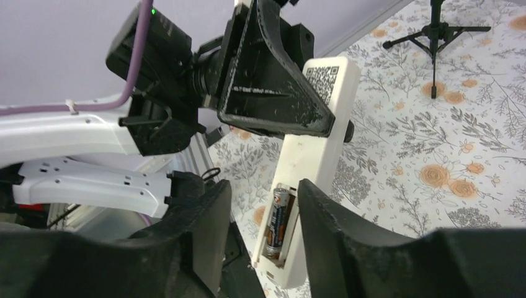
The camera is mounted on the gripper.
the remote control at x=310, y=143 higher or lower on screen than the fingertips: higher
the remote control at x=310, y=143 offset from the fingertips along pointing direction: 3.1 centimetres
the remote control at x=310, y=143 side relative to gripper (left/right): right
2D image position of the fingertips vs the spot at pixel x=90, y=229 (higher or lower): higher
